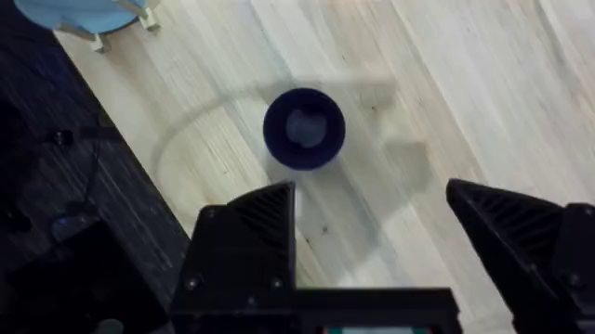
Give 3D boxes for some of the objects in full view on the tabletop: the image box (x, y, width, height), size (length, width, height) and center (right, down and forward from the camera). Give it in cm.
- dark blue cup: [263, 88, 83, 83], [7.7, 7.6, 9.0], [0.9, -4.1, 36.7] cm

